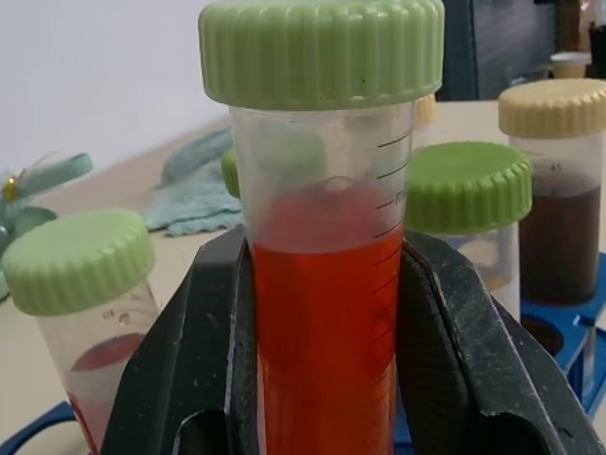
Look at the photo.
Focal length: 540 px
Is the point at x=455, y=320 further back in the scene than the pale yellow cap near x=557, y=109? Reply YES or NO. NO
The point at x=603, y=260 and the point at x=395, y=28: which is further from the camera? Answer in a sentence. Of the point at x=603, y=260 and the point at x=395, y=28, the one with the larger depth is the point at x=603, y=260.
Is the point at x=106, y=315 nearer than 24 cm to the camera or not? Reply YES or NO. YES
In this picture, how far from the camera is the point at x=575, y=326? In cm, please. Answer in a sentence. The distance between the lens and the point at x=575, y=326 is 18.7 cm.
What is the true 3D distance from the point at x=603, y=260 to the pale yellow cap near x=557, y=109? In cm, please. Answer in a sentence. Measured in 3D, the distance from the point at x=603, y=260 to the pale yellow cap near x=557, y=109 is 8.1 cm.
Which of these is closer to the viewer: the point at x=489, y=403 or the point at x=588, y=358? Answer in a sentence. Checking the point at x=489, y=403 against the point at x=588, y=358, the one with less depth is the point at x=489, y=403.
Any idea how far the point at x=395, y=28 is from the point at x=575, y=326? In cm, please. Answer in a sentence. The actual distance between the point at x=395, y=28 and the point at x=575, y=326 is close to 15.8 cm.
